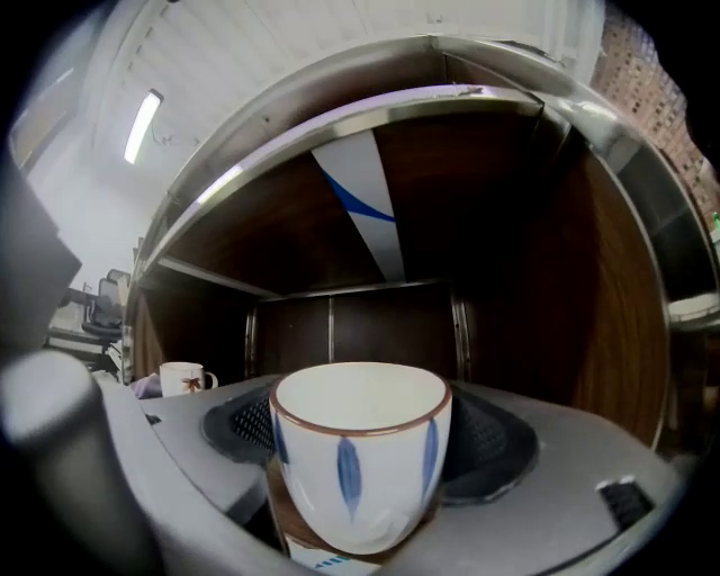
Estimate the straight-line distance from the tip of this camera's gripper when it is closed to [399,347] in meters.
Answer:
0.352

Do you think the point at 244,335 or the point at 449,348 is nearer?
the point at 449,348

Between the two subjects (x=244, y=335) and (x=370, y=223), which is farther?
(x=244, y=335)

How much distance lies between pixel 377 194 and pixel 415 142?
0.059m

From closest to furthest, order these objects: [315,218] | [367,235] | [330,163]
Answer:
[330,163], [315,218], [367,235]

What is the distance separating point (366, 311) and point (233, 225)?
1.237ft

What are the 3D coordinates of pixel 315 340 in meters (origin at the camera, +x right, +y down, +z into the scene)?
(-0.148, 0.157, 0.510)

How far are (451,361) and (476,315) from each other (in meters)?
0.135

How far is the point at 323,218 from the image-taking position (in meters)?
0.186

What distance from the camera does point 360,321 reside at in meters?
0.479

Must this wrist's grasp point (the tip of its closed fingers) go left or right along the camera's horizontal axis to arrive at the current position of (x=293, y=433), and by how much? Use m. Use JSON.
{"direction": "left", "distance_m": 0.019}

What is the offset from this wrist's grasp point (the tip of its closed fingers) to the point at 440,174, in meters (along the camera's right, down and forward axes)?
(0.077, -0.157, 0.022)

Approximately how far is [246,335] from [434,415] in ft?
2.392

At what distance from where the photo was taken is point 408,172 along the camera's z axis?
0.129 m

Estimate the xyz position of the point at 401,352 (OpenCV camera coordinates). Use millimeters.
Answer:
(100, 164, 424)

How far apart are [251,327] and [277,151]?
2.231 feet

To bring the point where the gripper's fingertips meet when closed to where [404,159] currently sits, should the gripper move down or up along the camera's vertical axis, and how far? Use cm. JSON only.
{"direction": "up", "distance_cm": 15.9}

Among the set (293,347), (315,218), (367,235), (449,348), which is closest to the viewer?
(315,218)

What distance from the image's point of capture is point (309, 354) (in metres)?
0.504

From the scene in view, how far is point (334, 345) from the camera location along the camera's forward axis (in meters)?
0.486

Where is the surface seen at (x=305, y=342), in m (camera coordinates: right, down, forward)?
(-0.185, 0.169, 0.519)

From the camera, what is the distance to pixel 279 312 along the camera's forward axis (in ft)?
1.906

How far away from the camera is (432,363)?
392mm

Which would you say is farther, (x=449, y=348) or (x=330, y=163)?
(x=449, y=348)

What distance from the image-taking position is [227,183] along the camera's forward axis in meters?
0.114

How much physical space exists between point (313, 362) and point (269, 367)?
0.200 meters

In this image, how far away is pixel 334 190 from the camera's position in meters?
0.144
